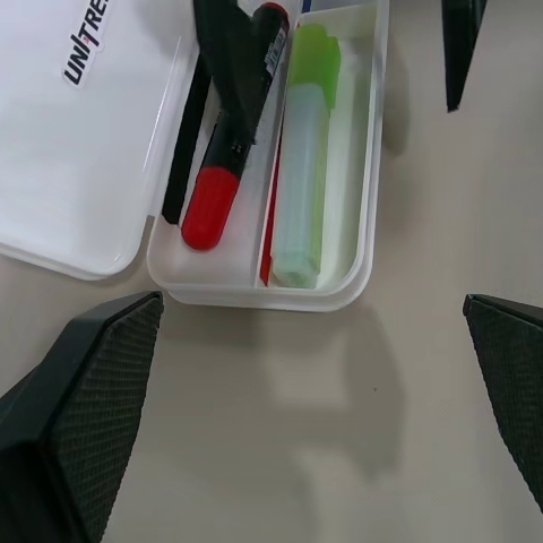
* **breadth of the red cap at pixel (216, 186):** 14 mm
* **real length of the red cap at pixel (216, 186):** 32 mm
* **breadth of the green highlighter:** 17 mm
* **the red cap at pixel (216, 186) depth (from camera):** 163 mm
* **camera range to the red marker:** 166 mm
